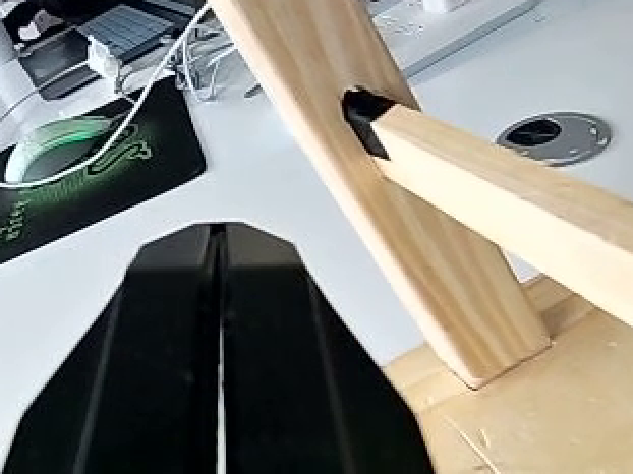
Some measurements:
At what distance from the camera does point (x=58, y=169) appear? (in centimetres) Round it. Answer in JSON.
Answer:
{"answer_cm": 58}
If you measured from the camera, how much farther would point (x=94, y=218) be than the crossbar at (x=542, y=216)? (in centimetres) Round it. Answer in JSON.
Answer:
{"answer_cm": 36}
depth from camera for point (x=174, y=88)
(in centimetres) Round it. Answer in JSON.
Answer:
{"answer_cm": 68}
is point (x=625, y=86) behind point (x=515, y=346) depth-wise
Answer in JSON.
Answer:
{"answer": true}
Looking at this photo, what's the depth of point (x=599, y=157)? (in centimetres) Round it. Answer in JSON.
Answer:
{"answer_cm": 36}
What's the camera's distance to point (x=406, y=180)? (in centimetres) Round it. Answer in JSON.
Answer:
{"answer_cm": 18}
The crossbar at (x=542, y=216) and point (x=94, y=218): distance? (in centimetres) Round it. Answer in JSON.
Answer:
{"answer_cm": 43}
